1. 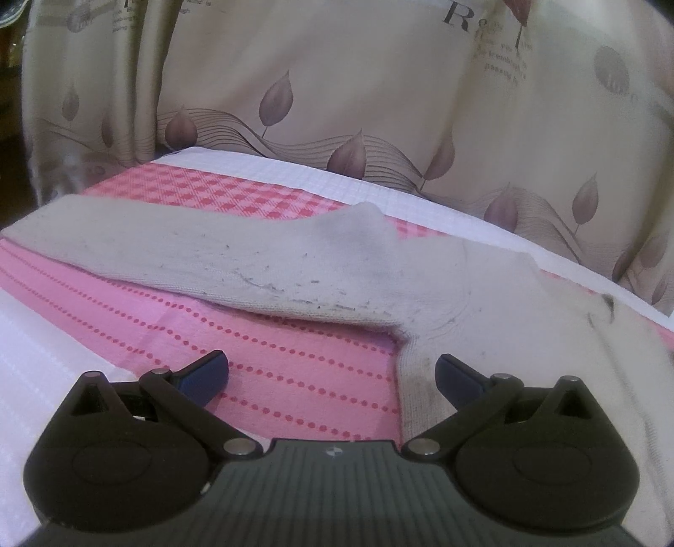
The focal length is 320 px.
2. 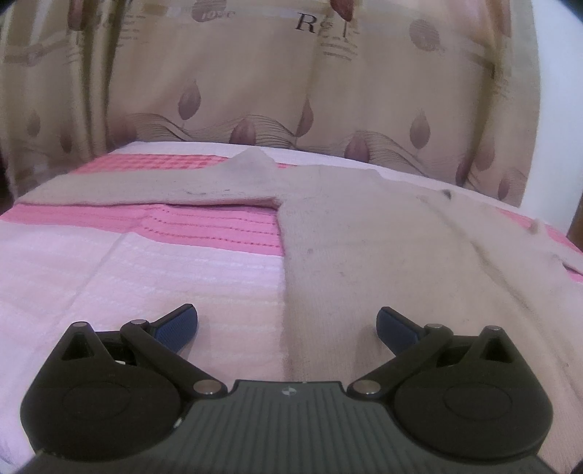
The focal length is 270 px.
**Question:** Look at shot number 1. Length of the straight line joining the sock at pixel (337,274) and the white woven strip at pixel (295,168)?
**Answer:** 10.8in

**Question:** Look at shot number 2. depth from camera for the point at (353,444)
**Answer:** 1.7in

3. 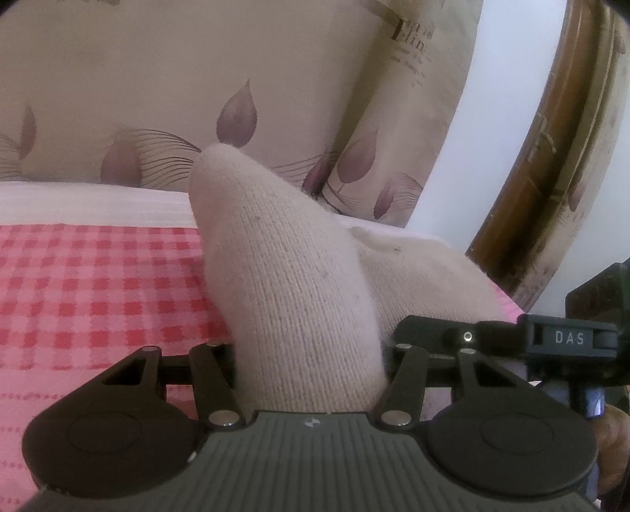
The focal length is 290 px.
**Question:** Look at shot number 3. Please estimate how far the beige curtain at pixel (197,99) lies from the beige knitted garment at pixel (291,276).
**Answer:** 11.5in

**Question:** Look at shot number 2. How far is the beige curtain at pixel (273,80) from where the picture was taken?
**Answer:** 19.2in

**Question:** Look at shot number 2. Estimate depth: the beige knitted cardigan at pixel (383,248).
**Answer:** 9.6in

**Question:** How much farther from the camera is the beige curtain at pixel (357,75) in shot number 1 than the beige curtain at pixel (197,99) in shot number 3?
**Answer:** 3.7in

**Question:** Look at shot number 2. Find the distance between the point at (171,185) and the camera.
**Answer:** 12.2in

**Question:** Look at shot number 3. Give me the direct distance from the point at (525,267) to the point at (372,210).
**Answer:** 44.3in

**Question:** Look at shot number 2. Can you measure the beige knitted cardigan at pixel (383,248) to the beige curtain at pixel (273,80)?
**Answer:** 17.1in

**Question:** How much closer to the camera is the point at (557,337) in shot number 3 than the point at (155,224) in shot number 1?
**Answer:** 4.5in

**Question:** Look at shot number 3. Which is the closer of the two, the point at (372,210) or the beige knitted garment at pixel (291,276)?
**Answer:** the beige knitted garment at pixel (291,276)

